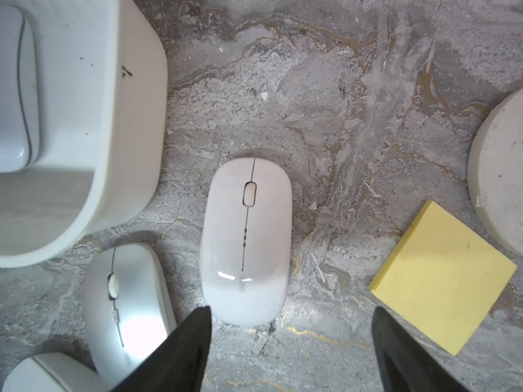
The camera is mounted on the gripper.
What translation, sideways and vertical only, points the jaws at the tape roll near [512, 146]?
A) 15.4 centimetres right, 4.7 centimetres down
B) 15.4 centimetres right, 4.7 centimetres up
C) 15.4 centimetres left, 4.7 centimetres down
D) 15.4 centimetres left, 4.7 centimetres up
B

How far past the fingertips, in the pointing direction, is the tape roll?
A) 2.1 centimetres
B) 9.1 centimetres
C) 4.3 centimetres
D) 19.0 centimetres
B

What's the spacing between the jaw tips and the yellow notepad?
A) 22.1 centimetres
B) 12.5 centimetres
B

